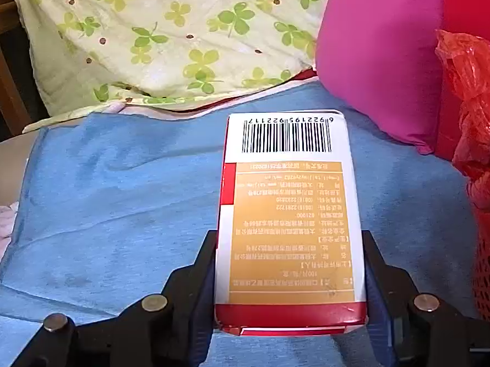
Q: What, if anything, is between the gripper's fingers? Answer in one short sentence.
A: A small box with a barcode on it is between the gripper's fingers.
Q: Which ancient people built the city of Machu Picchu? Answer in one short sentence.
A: The Inca built Machu Picchu.
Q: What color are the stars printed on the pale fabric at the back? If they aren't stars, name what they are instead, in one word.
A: Flowers
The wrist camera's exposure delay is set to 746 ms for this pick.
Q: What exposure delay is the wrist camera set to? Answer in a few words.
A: 746 ms
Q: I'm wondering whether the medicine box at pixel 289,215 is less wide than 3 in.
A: yes
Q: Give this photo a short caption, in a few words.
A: Printed box above blue fabric
